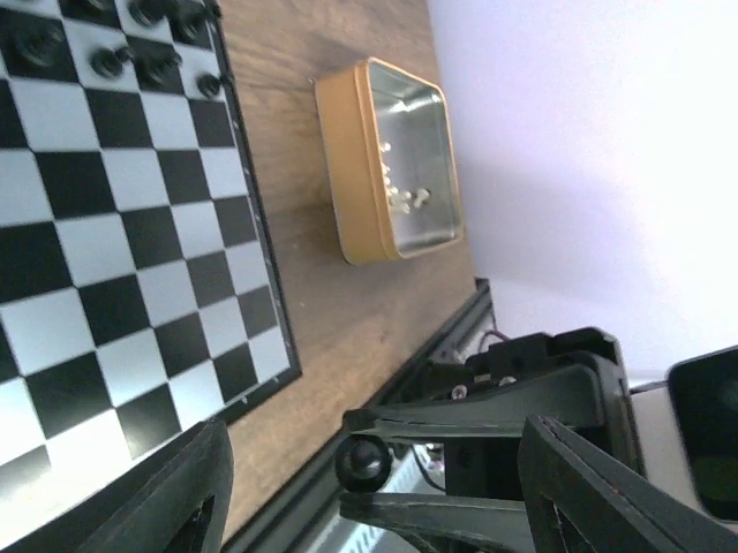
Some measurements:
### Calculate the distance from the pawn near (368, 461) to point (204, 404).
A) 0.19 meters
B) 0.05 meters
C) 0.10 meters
A

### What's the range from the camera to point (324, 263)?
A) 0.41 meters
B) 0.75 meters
A

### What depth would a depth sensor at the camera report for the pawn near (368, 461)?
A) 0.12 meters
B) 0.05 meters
A

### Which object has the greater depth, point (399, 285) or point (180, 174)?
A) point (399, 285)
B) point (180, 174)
A

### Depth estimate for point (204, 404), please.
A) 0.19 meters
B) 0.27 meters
B

